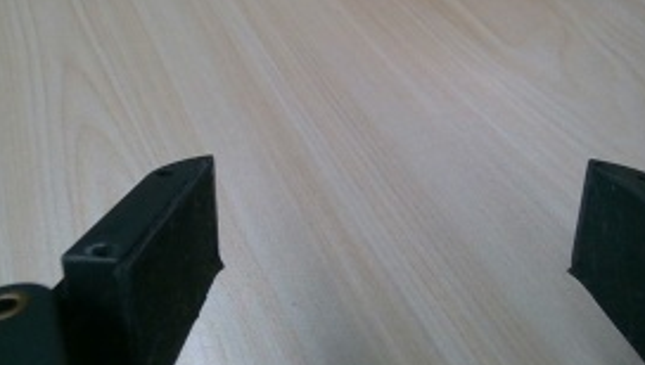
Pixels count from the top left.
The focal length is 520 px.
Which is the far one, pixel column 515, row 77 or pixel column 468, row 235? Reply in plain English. Of pixel column 515, row 77 and pixel column 468, row 235, the one sitting further away is pixel column 515, row 77.
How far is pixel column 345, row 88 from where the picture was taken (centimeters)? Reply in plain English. The distance from the camera to pixel column 345, row 88 is 19.8 centimetres.
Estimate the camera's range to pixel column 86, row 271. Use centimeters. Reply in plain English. Pixel column 86, row 271 appears at a camera distance of 6.5 centimetres.
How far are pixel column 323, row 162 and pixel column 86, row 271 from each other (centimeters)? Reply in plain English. The Euclidean distance from pixel column 323, row 162 to pixel column 86, row 271 measures 12.1 centimetres.
